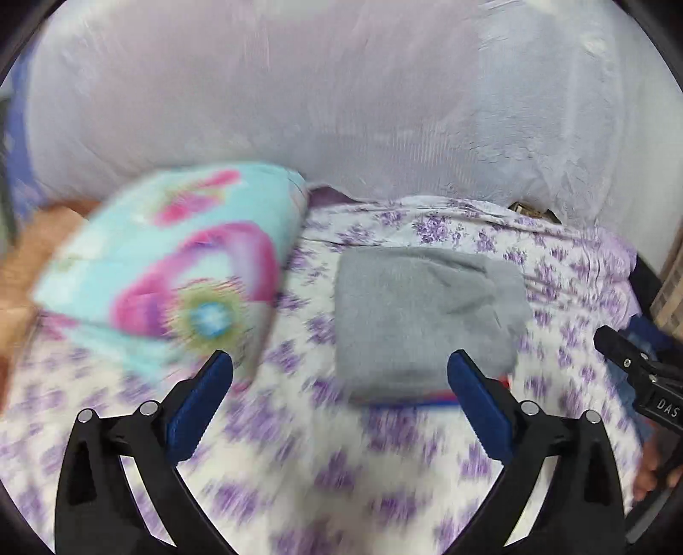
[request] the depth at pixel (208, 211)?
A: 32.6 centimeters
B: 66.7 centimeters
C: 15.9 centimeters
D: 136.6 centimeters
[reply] A
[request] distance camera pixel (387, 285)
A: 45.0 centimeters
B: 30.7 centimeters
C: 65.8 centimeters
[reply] B
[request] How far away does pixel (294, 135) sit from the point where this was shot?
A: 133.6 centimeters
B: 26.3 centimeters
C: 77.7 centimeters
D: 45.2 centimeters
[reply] D
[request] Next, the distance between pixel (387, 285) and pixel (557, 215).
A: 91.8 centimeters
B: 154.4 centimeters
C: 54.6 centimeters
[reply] C
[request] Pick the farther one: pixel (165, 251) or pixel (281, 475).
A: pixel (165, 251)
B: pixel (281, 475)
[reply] A
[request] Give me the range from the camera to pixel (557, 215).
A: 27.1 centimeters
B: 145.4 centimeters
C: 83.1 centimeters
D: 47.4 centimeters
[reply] D
